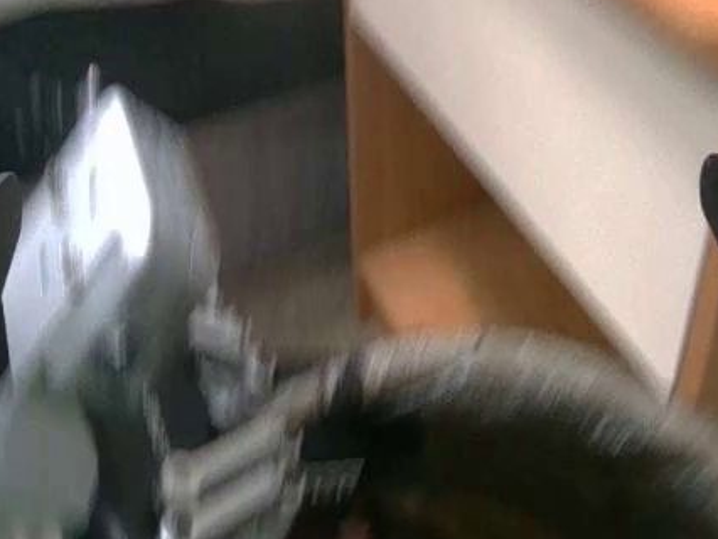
> Guess how far the spot at pixel (385, 133) is from the lens. Measure in cm. Format: JSON
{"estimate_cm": 76.3}
> What's the depth to the spot at pixel (401, 181) in cm? Format: JSON
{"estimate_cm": 79.9}
> Between the spot at pixel (316, 184) and the spot at pixel (368, 260), how far is it in cm? Format: JSON
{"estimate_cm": 12.2}
> The spot at pixel (624, 137) vs the spot at pixel (241, 506), which is nearer the lens? Format: JSON
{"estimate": "spot at pixel (241, 506)"}
> camera to the spot at pixel (316, 184) distance pls
Measure in cm. Format: JSON
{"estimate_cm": 89.7}
